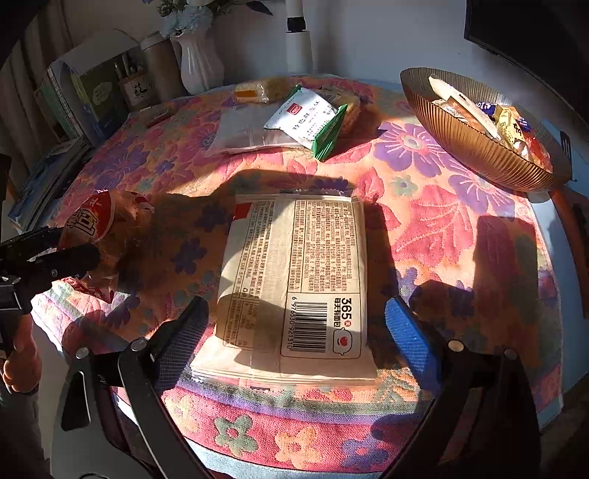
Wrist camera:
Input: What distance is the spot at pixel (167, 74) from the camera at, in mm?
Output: 350
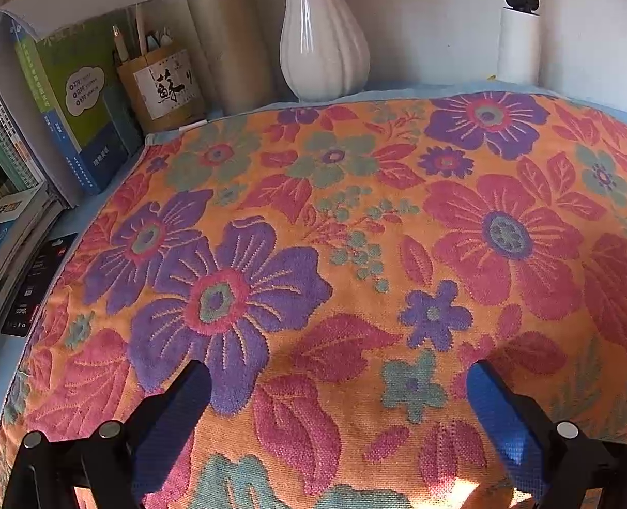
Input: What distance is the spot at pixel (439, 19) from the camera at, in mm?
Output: 284
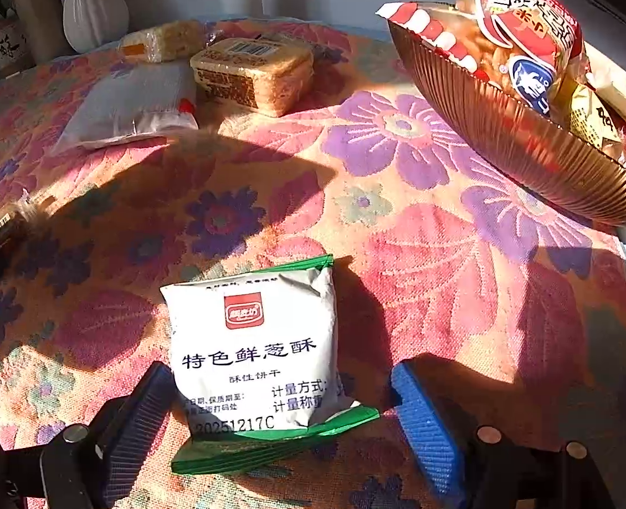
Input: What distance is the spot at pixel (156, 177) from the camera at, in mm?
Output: 176
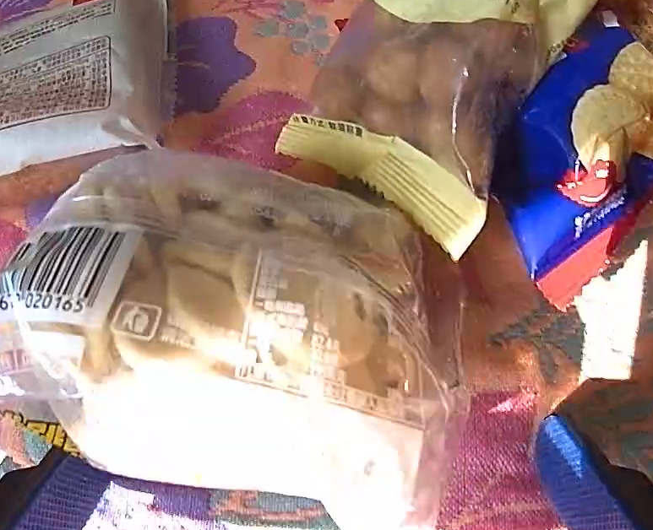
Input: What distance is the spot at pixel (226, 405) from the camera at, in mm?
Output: 72
